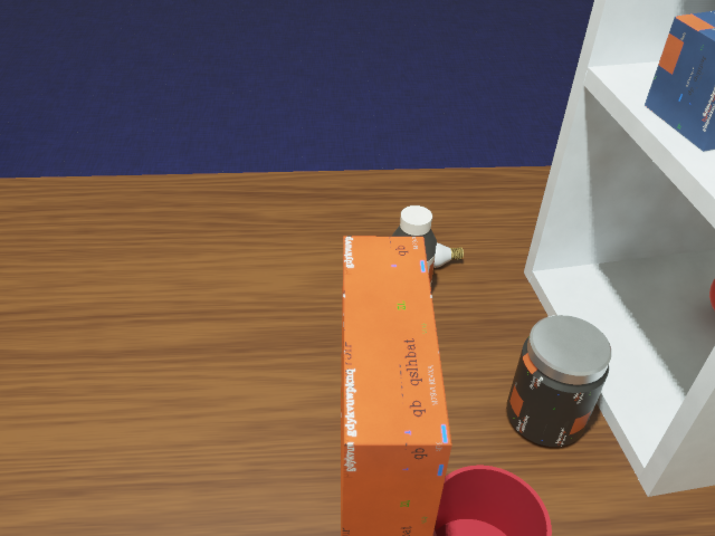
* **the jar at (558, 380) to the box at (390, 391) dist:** 21.3 centimetres
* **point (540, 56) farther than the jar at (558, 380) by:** 207.6 centimetres
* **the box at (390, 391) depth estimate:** 38.3 centimetres
